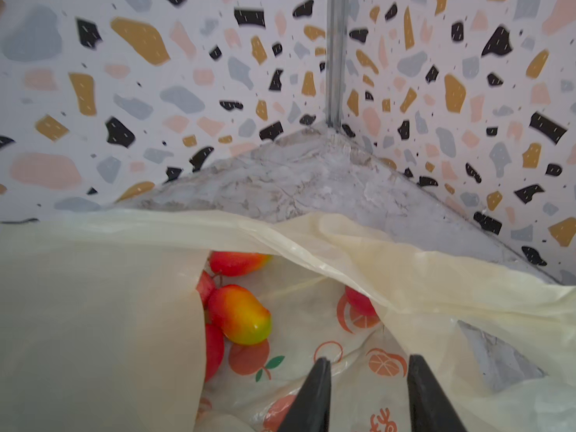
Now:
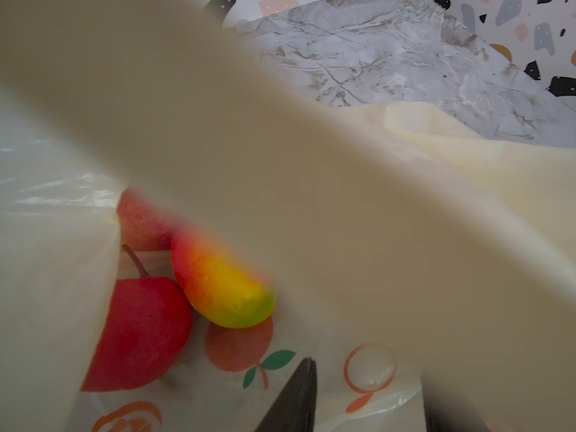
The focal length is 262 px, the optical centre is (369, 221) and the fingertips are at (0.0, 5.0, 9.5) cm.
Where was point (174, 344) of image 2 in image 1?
[214, 363]
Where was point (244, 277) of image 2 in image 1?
[258, 312]
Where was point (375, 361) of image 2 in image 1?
[331, 350]
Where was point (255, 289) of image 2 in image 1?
[262, 319]
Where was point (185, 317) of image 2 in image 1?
[220, 345]
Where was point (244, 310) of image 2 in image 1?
[258, 330]
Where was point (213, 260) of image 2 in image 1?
[239, 305]
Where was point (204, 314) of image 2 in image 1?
[232, 339]
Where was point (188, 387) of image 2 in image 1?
[222, 388]
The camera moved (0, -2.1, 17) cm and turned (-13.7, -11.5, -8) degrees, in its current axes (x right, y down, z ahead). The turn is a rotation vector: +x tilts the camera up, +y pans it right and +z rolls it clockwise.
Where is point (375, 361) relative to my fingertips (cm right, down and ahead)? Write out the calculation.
Same point in image 1: (331, 350)
Lens distortion: small
Without the rotation = (331, 350) rotated by (13.7, 11.5, 8) degrees = (373, 276)
Shift in y = 276 − 361 = -85 px
Pixels from centre = 276 − 221 = 55 px
Depth = (focal length × move down − pixels from centre × move ahead) / shift = (262 × (-2.1) − 55 × 17) / (-85) = (-550.2 − 935) / (-85) = -1485.2 / (-85) = 17.5 cm
Right of the camera ≈ 0.4 cm
Down from the camera ≈ 8.8 cm
From the fingertips = (right, down, depth) − fingertips = (0.4, 8.8, 17.5) − (0.0, 5.0, 9.5) = (0.4, 3.8, 8.0) cm
Is that point where the fingertips would close? no
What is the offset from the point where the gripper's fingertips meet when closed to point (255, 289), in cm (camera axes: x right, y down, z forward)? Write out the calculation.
Same point in image 1: (262, 319)
Lens distortion: small
Without the rotation = (262, 319) rotated by (13.7, 11.5, 8) degrees = (316, 238)
Shift in x = 316 − 255 = 61 px
Pixels from centre = 316 − 369 = -53 px
Depth = (focal length × move right − pixels from centre × move ahead) / shift = (262 × 0 − (-53) × 17) / 61 = (0 − (-901)) / 61 = 901 / 61 = 14.8 cm
Right of the camera ≈ -6.4 cm
Down from the camera ≈ 3.6 cm
From the fingertips = (right, down, depth) − fingertips = (-6.4, 3.6, 14.8) − (0.0, 5.0, 9.5) = (-6.4, -1.4, 5.3) cm
Is that point where the fingertips would close? no
